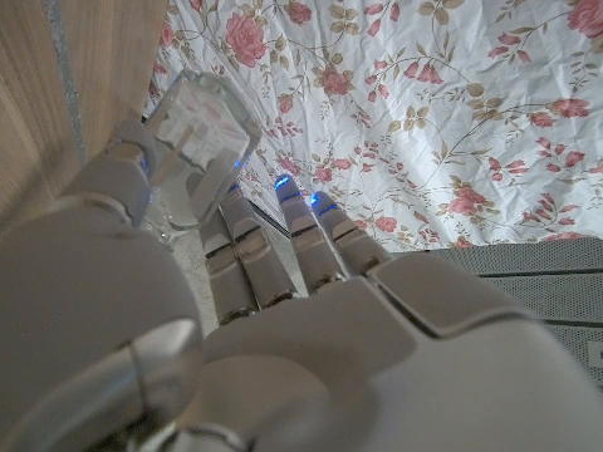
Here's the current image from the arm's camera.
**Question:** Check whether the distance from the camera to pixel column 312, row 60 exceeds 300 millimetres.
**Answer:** Yep.

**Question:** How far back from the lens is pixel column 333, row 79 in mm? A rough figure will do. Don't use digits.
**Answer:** Five hundred eleven millimetres.

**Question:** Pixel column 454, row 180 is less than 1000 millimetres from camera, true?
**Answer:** Yep.

